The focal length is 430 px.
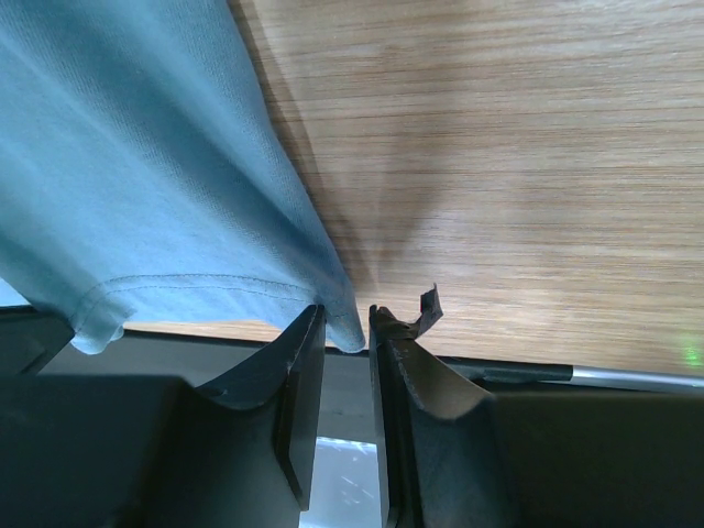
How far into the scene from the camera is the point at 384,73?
99mm

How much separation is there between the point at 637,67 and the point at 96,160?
0.14m

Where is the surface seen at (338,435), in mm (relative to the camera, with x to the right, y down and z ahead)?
(-10, 110, 276)

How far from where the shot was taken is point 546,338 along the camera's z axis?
165 mm

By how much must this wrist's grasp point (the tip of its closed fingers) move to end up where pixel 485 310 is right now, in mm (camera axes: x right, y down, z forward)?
(52, 0, 10)

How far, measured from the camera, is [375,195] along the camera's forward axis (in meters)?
0.13

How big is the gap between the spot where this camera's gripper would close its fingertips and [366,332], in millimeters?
39

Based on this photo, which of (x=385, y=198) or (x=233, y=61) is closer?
(x=233, y=61)

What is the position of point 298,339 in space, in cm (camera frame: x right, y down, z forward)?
(-1.4, 1.9, 10.7)

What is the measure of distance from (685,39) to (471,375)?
0.479ft

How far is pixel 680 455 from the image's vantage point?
31mm

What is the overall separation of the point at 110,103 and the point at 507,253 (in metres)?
0.12

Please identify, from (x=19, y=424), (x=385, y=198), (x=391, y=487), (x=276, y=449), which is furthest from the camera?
(x=385, y=198)

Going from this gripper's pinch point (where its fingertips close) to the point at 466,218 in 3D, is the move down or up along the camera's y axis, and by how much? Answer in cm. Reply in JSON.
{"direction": "up", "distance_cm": 3.1}

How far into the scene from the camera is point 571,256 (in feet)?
0.43

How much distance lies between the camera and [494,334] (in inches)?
6.71

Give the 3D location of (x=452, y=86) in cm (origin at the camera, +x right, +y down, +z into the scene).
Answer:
(2.3, -4.1, 9.8)

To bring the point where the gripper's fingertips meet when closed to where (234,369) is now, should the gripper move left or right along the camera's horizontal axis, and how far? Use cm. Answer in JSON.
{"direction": "left", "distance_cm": 2.2}

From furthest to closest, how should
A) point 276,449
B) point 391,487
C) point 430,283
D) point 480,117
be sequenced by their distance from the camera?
point 430,283 > point 480,117 > point 391,487 > point 276,449

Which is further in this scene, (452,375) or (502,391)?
(502,391)

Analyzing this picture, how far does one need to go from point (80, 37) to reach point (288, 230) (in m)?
0.07

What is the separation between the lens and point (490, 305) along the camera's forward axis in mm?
156

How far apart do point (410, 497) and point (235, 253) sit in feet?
0.34

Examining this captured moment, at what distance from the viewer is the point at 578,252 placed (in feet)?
0.42

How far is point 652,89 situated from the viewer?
9.1cm

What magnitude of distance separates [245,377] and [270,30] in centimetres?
7.6
